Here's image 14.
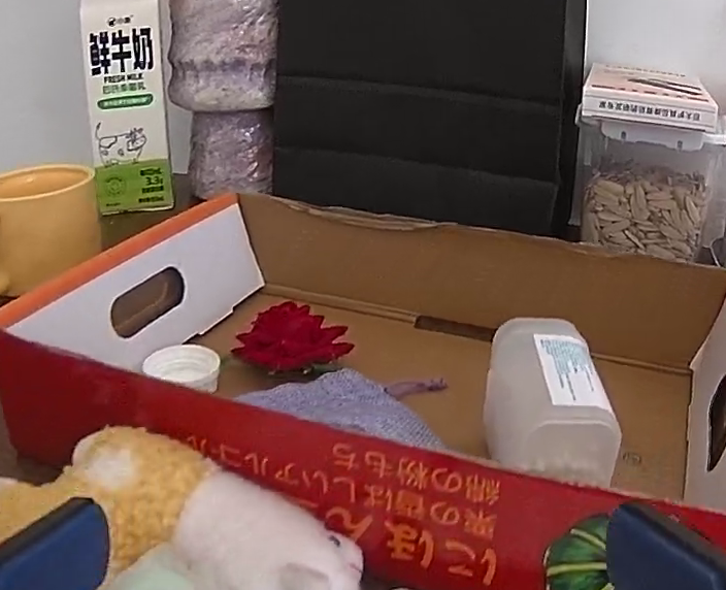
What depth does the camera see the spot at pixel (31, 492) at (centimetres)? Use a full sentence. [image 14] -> The spot at pixel (31, 492) has a depth from the camera of 22.9 cm.
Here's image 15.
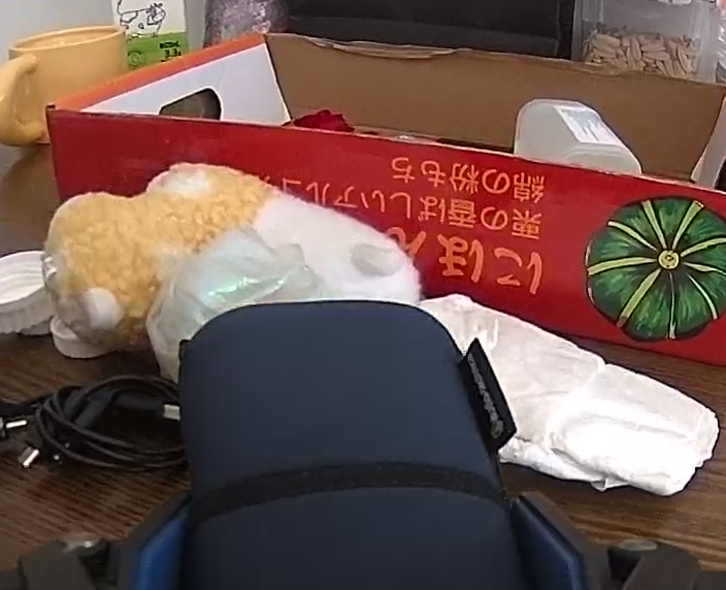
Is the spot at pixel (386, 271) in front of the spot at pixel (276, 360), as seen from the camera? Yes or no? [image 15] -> No.
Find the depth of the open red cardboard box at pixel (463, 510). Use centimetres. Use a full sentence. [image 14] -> The camera depth at the open red cardboard box at pixel (463, 510) is 24.6 cm.
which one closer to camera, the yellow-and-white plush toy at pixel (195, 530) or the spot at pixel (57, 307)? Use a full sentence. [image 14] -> Looking at the yellow-and-white plush toy at pixel (195, 530) and the spot at pixel (57, 307), what sits nearer the lens is the yellow-and-white plush toy at pixel (195, 530).
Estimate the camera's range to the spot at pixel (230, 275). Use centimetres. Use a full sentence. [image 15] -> The picture puts the spot at pixel (230, 275) at a depth of 21.8 cm.
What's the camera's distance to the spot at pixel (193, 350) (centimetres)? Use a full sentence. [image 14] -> The distance from the camera to the spot at pixel (193, 350) is 41.6 cm.
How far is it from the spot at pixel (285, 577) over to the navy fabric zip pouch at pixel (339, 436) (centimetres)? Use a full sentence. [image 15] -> The distance of the spot at pixel (285, 577) from the navy fabric zip pouch at pixel (339, 436) is about 2.9 cm.
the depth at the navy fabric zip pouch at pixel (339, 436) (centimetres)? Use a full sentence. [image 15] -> The camera sees the navy fabric zip pouch at pixel (339, 436) at a depth of 13.0 cm.
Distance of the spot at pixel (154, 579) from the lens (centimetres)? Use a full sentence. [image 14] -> The range from the camera to the spot at pixel (154, 579) is 20.0 cm.
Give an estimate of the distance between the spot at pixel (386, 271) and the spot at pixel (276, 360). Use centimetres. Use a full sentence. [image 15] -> The spot at pixel (386, 271) and the spot at pixel (276, 360) are 10.9 cm apart.
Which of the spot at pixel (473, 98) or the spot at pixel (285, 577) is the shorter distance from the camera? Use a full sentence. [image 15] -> Of the spot at pixel (473, 98) and the spot at pixel (285, 577), the lower depth value goes to the spot at pixel (285, 577).
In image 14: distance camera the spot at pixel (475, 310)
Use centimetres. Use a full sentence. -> Relative to the camera, the spot at pixel (475, 310) sits at a depth of 46.8 cm.
